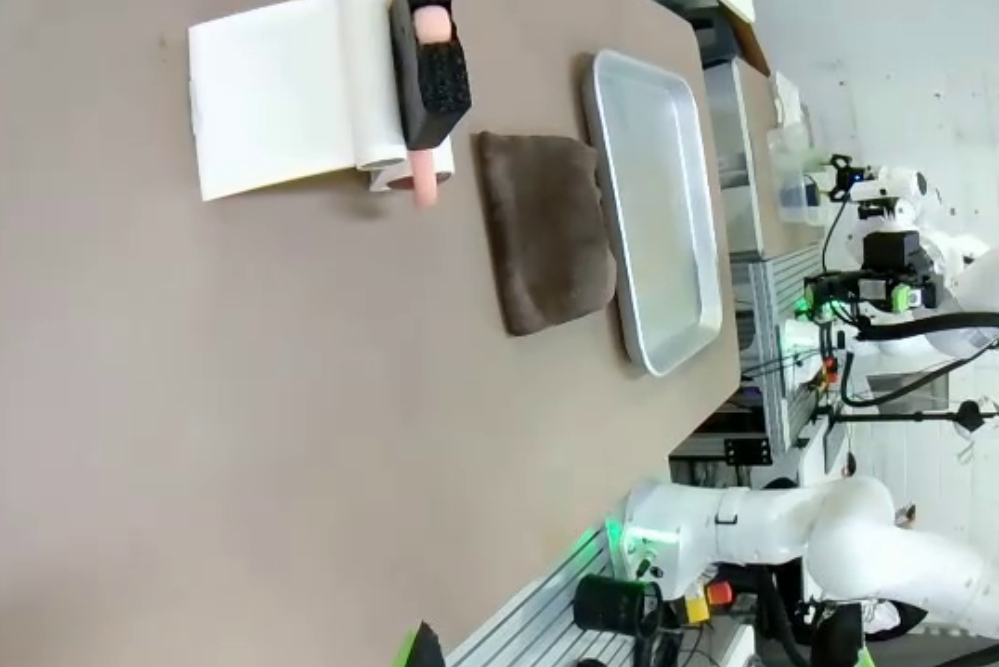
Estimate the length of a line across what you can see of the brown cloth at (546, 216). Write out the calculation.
Physical size ≈ 16.7 cm
Opposite edges: (533, 135), (564, 322)
Size in pixels = √((564 - 533)² + (322 - 135)²) = 190 px
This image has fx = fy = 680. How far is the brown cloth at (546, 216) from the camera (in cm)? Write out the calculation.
Distance = focal length × physical size / size in pixels = 680 × 16.7 / 190 = 59.8 cm
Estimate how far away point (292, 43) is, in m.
0.294
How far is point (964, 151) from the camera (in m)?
3.037
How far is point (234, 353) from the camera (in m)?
0.328
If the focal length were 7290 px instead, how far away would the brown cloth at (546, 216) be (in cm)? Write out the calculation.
Distance = focal length × physical size / size in pixels = 7290 × 16.7 / 190 = 640.8 cm
